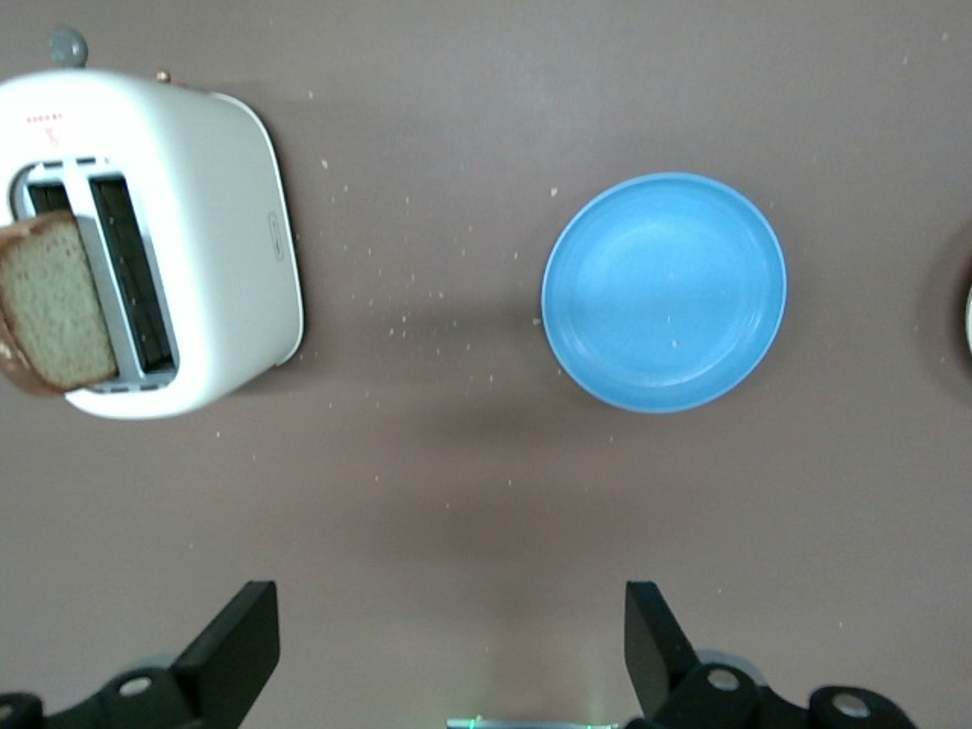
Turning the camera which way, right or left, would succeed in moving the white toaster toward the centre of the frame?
Left
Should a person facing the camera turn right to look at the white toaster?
Yes
